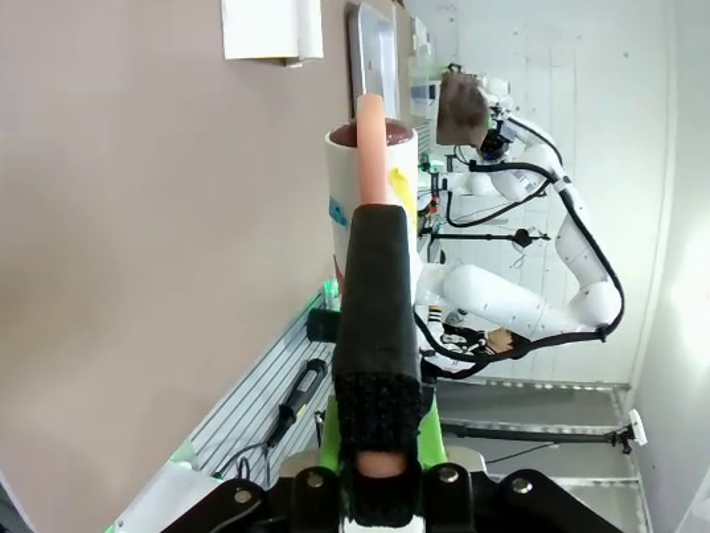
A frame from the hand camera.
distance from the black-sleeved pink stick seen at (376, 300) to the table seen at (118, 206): 27 centimetres
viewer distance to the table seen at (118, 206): 32 centimetres
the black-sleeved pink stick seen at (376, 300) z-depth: 12 centimetres
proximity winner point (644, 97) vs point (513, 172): point (513, 172)
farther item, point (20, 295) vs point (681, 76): point (681, 76)
